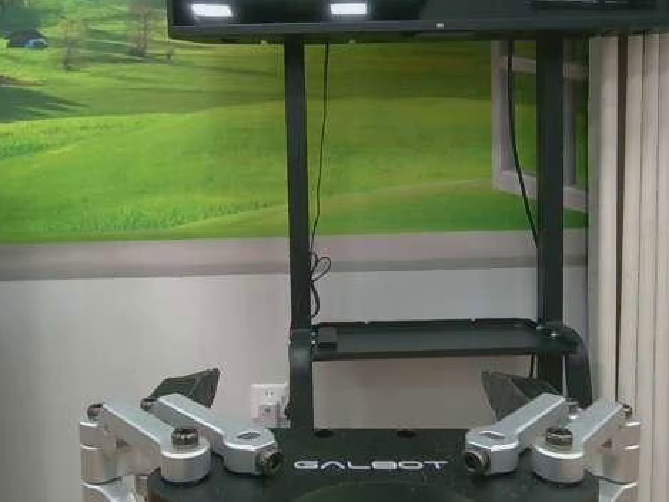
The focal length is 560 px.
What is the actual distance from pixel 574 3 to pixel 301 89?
51.9cm

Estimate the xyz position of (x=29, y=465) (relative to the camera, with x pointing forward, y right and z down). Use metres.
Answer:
(1.325, -0.740, 0.520)

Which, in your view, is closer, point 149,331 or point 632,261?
point 632,261

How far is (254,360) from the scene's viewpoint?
1296mm

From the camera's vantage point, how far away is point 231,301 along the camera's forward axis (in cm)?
128.7

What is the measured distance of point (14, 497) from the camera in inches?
52.42

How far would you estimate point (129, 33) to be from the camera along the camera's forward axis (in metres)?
1.244

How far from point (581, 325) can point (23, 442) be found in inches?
52.78

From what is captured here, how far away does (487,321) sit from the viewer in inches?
47.98

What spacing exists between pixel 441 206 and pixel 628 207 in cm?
37.5

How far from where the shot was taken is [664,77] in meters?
1.098

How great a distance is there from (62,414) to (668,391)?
1.346 meters

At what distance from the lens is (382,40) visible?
1.048 m

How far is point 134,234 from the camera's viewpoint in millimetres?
1278

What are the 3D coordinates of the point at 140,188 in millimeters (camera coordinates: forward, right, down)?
(1269, -445, -142)

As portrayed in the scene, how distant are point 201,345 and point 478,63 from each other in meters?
0.896

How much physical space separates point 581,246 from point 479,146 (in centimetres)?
32.1

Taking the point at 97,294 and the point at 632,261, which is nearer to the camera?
the point at 632,261

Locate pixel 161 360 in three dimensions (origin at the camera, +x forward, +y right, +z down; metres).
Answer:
(1.300, -0.406, 0.256)

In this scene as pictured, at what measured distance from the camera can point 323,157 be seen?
4.132ft

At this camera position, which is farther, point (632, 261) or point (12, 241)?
point (12, 241)
